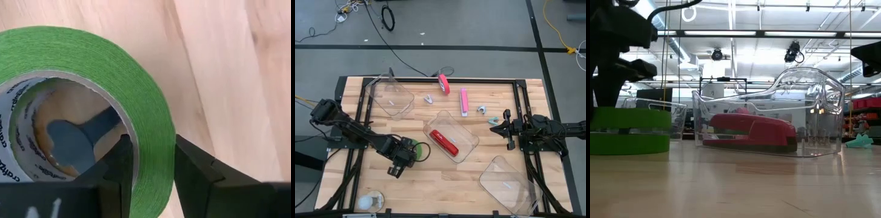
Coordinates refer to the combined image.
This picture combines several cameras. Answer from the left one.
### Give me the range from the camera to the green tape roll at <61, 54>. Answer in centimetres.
9

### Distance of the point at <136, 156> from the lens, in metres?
0.09

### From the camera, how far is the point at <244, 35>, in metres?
0.15

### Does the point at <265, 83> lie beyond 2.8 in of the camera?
yes

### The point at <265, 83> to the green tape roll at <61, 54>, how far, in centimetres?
14

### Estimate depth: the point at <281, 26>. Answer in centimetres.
14

